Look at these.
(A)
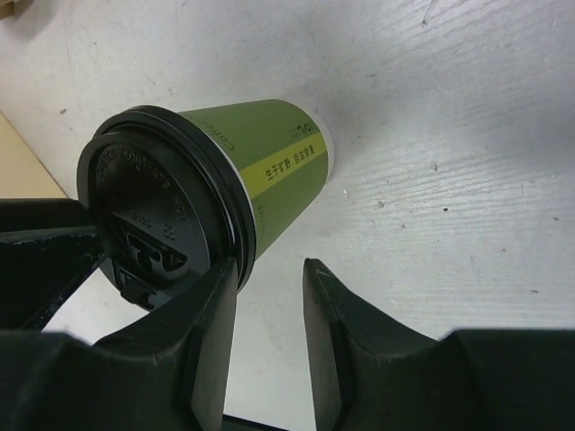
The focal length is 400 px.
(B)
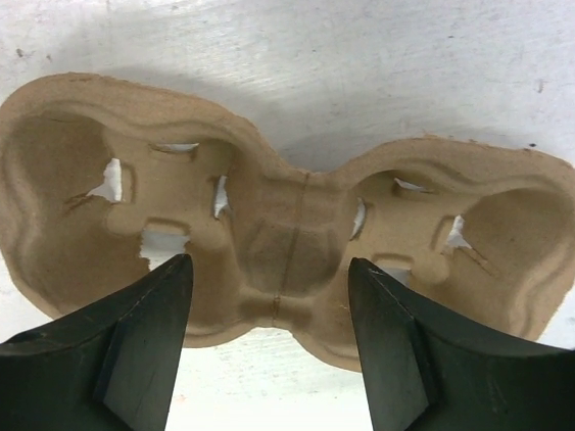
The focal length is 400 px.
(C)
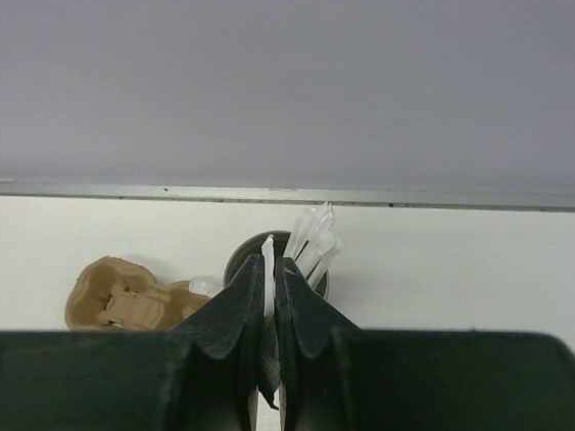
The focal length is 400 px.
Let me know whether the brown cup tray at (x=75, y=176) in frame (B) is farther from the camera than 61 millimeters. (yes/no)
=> Yes.
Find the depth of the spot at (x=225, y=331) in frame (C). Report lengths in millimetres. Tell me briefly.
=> Close to 79 millimeters.
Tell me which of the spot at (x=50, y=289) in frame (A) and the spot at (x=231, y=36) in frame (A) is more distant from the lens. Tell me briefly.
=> The spot at (x=231, y=36) in frame (A) is more distant.
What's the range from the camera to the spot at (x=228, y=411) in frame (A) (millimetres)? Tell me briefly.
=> About 422 millimeters.
